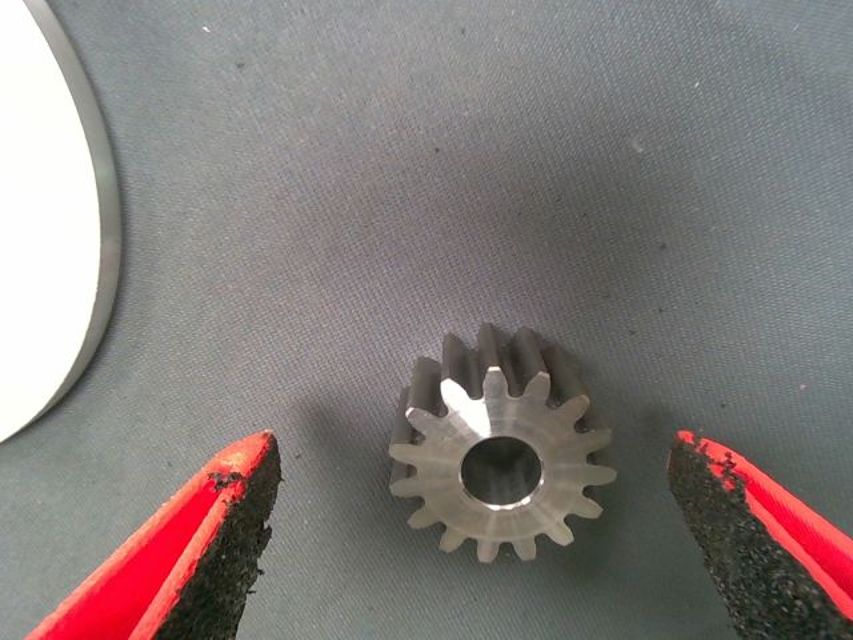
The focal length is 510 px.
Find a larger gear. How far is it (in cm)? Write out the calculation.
Pixel: (451, 450)
Endpoints: (409, 496), (586, 395)
Span in the image = sqrt((586 - 409)**2 + (496 - 395)**2) = 204 px
True span ~ 4.0 cm
Distance = focal length * true span / span in the image = 510 * 4.0 / 204 = 10.0 cm
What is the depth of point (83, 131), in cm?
9.4
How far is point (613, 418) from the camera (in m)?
0.119
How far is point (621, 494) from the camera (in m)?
0.125
